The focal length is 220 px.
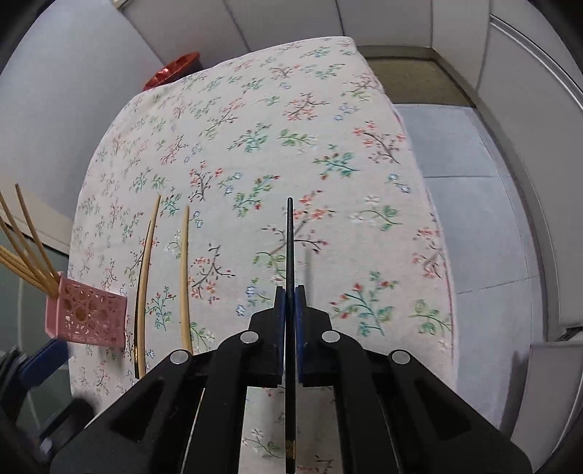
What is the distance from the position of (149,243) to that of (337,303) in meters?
0.227

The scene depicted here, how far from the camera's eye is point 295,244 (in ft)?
0.598

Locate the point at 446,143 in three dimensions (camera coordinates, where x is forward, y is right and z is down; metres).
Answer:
(0.500, 0.452, -0.276)

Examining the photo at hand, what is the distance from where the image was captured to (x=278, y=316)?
8.9cm

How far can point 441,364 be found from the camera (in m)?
0.114

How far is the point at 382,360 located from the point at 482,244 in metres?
0.533

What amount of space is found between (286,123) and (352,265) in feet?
0.582

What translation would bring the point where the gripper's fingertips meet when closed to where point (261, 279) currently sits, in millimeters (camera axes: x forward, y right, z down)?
(51, -25, -3)

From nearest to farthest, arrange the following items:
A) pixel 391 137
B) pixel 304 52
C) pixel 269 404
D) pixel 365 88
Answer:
pixel 269 404 → pixel 391 137 → pixel 365 88 → pixel 304 52

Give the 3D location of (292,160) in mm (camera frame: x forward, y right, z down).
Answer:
(215, 1, -77)

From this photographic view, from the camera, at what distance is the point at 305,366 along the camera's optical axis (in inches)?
2.60

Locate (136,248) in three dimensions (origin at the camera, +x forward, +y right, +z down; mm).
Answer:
(245, -204, 13)

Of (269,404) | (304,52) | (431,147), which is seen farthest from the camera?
(431,147)

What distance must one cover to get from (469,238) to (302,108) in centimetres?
46.8

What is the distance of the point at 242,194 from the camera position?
218 millimetres

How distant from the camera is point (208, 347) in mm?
171

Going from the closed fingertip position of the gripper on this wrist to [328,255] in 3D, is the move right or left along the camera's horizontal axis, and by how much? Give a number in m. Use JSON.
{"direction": "right", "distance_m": 0.027}

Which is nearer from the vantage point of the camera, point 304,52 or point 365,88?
point 365,88

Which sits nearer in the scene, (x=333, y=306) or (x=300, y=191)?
(x=333, y=306)

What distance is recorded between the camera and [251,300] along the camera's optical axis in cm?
17.6

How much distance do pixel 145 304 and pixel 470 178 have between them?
0.734 meters

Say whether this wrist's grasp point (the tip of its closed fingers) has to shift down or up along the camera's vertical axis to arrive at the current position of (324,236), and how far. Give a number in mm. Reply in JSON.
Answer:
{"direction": "up", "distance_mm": 38}

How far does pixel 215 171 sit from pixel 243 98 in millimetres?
136

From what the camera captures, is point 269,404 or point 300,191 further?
point 300,191

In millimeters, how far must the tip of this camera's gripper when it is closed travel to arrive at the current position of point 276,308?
34

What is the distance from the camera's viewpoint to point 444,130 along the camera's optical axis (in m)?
0.515

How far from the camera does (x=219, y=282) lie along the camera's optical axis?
0.191 metres
